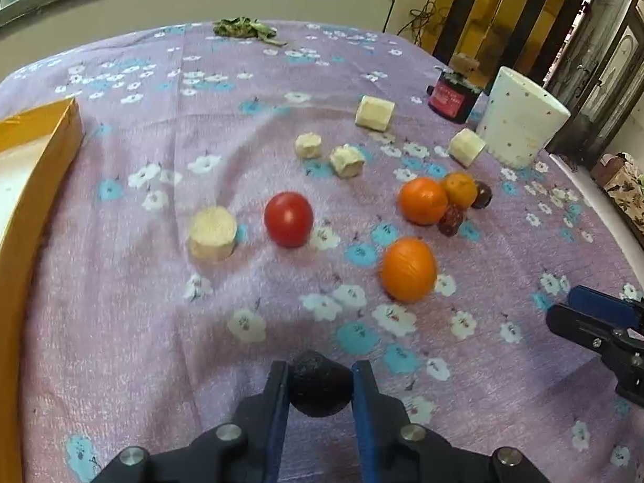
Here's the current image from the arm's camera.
How wide should I open the fingers to get around the red tomato @ x=288, y=218?
The red tomato @ x=288, y=218: about 29 mm.
Which one is more distant from the lens: the white dotted cup @ x=521, y=119 or the purple flowered tablecloth @ x=139, y=324?
The white dotted cup is deeper.
In terms of distance to the camera, which is greater: the red label @ x=452, y=98 or the dark round fruit @ x=320, y=381?
My answer is the red label.
Find the distance between the red tomato @ x=288, y=218 and the camera.
Looks like 179 mm.
